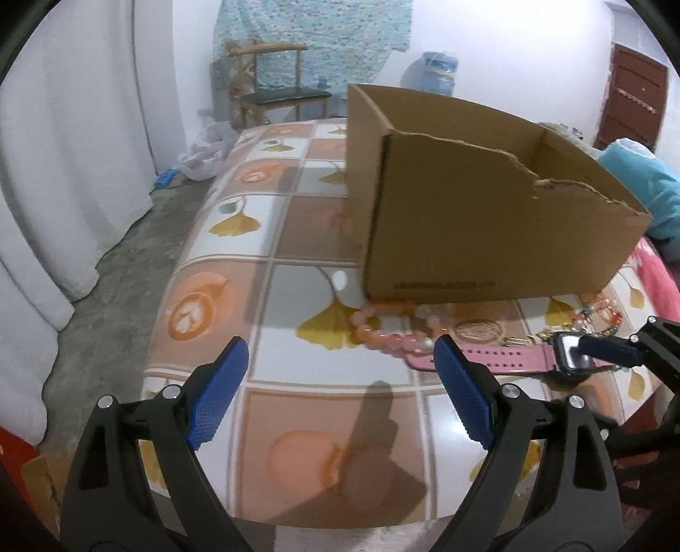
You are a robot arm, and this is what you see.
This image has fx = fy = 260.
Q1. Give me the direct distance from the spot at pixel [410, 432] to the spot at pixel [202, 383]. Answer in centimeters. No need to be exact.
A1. approx. 11 centimeters

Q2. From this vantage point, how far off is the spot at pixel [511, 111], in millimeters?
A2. approx. 1481 millimeters

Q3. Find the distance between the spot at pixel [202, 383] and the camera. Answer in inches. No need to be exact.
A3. approx. 3 inches

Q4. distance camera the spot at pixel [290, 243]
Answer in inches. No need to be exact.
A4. approx. 8 inches

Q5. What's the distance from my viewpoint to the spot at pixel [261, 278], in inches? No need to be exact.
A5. approx. 7 inches

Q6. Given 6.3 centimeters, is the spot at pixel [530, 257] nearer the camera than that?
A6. no

